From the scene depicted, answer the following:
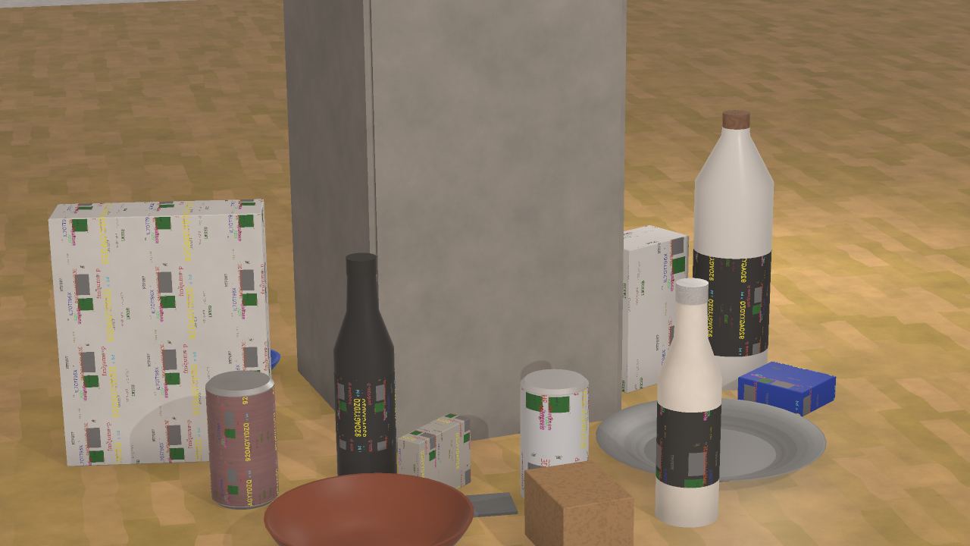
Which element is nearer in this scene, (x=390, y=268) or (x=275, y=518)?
(x=275, y=518)

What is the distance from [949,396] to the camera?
2.067m

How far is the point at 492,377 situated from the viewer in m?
1.939

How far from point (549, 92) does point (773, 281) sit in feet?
2.399

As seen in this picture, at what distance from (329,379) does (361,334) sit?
270 millimetres

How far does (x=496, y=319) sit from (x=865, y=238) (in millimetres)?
965

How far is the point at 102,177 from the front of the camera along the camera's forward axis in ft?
10.280

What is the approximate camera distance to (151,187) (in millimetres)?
3056

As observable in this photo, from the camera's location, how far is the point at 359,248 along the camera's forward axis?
1.884 metres

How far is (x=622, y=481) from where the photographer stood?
1841 millimetres

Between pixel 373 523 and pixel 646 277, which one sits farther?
pixel 646 277

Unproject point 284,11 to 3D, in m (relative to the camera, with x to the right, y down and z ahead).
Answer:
(-0.222, -0.290, 2.046)

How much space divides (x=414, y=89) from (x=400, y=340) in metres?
0.259

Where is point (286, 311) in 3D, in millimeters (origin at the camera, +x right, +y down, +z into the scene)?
(-257, 50, 2394)

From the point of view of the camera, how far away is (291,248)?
8.817ft

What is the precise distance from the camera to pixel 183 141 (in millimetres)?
3403

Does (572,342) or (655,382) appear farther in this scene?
(655,382)
